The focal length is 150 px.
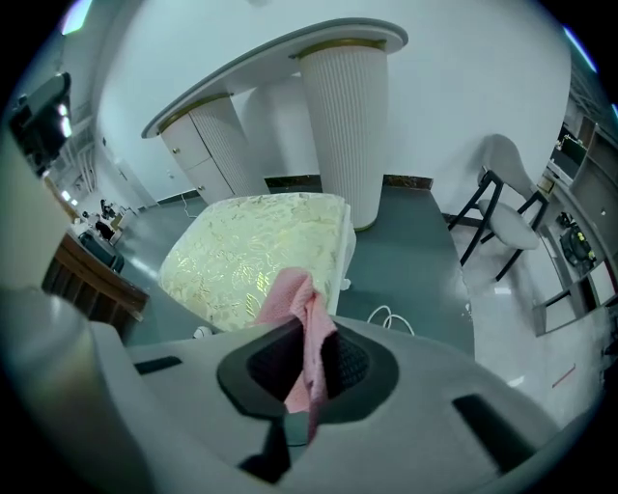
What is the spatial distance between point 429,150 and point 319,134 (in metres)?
0.723

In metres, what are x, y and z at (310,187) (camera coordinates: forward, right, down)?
(1.098, -0.003, -0.432)

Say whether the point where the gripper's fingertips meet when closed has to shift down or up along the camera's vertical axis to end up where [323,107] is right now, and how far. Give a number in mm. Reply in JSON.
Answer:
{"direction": "up", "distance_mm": 469}

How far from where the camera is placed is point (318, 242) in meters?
0.195

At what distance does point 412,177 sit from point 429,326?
2.893 ft

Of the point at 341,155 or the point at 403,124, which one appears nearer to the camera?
the point at 341,155

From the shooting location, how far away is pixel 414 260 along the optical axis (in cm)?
56.4

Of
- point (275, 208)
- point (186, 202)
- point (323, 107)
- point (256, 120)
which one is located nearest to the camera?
point (275, 208)

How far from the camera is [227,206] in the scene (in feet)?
0.949

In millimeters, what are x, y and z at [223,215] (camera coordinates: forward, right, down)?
(274, -182, -56)

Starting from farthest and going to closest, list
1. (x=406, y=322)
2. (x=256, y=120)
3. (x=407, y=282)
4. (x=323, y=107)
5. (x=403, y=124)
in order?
1. (x=256, y=120)
2. (x=403, y=124)
3. (x=407, y=282)
4. (x=406, y=322)
5. (x=323, y=107)

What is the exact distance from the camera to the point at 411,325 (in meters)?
0.414

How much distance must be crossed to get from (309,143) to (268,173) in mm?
422

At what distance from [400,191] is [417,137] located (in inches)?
14.18

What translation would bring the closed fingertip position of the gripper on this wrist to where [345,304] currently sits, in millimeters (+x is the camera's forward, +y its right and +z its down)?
(414, 138, 184)

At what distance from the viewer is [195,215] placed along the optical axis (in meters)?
1.237

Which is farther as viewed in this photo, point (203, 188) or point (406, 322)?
point (203, 188)

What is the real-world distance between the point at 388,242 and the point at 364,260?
0.528ft

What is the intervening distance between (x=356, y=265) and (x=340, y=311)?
20.8 cm

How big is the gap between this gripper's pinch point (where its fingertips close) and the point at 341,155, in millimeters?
522

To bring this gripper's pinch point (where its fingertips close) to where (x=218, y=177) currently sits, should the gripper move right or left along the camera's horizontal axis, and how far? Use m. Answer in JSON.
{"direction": "left", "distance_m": 0.455}

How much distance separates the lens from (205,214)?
0.295m

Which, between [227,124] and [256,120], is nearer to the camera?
[227,124]

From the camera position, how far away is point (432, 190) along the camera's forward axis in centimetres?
81.9

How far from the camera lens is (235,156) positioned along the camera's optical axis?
2.033 feet

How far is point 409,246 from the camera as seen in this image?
608mm

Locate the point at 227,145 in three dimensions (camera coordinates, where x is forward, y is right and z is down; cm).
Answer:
(56.2, -40.0, -46.7)
